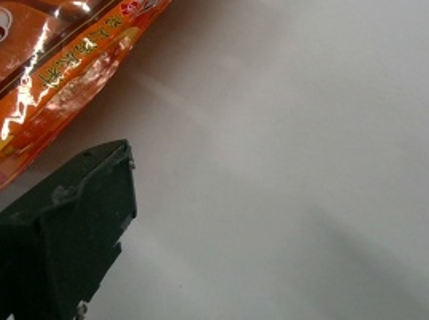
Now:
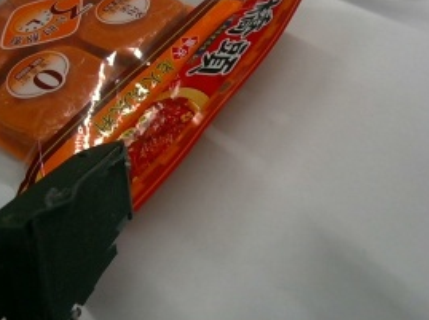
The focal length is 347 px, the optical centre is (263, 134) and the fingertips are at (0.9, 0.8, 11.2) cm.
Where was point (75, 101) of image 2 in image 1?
[19, 53]
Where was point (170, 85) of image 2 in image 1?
[118, 39]
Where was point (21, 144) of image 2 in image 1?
out of view
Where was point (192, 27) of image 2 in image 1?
out of view
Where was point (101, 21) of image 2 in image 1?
out of view
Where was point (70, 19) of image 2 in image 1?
out of view
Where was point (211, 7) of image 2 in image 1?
out of view
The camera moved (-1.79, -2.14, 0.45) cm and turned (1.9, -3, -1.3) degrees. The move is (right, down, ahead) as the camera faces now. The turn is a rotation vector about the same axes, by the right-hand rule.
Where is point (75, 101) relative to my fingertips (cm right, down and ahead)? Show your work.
In image 1: (19, 53)
Lens distortion: small
Corrected for the turn = (19, 53) rotated by (-1.9, 3, 1.3) degrees = (48, 63)
Disparity in y = 63 − 101 = -38 px
Pixels from centre = 63 − 134 = -71 px
Depth = (focal length × move down − pixels from centre × move ahead) / disparity = (347 × (-2.14) − (-71) × 0.45) / (-38) = (-742.58 − (-31.95)) / (-38) = -710.63 / (-38) = 18.7 cm
Right of the camera = (x − centre x) × depth / focal length = (75 − 263) × 18.7 / 347 = -10.1 cm
Down from the camera = (y − centre y) × depth / focal length = (101 − 134) × 18.7 / 347 = -1.8 cm
From the fingertips = (right, down, depth) − fingertips = (-10.1, -1.8, 18.7) − (0.9, 0.8, 11.2) = (-11.0, -2.6, 7.5) cm
Would the fingertips close on that exact spot? no
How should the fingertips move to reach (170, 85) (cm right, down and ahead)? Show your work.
In image 1: (118, 39)
Lens distortion: small
Corrected for the turn = (118, 39) rotated by (-1.9, 3, 1.3) degrees = (142, 50)
Disparity in y = 50 − 85 = -35 px
Pixels from centre = 50 − 134 = -84 px
Depth = (focal length × move down − pixels from centre × move ahead) / disparity = (347 × (-2.14) − (-84) × 0.45) / (-35) = (-742.58 − (-37.8)) / (-35) = -704.78 / (-35) = 20.1 cm
Right of the camera = (x − centre x) × depth / focal length = (170 − 263) × 20.1 / 347 = -5.4 cm
Down from the camera = (y − centre y) × depth / focal length = (85 − 134) × 20.1 / 347 = -2.8 cm
From the fingertips = (right, down, depth) − fingertips = (-5.4, -2.8, 20.1) − (0.9, 0.8, 11.2) = (-6.3, -3.6, 8.9) cm
Would the fingertips close on that exact spot? no
